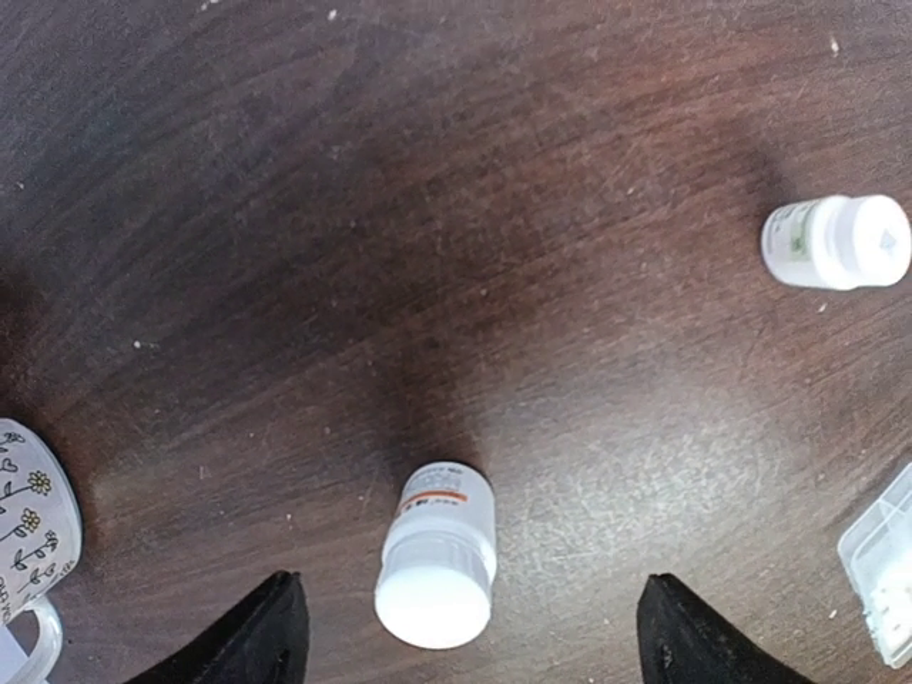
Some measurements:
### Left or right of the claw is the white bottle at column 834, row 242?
Right.

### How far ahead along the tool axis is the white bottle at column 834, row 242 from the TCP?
0.050 m.

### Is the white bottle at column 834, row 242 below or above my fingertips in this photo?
Above.

